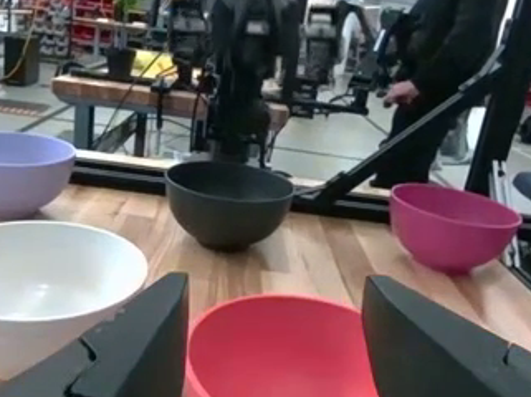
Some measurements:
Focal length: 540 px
| breadth of the black bowl @ x=242, y=217 | 12.7 centimetres |
| the red bowl @ x=455, y=227 measured width | 13.1 centimetres |
| nearest to cam (the white bowl @ x=25, y=280|the red bowl @ x=455, y=227) | The white bowl |
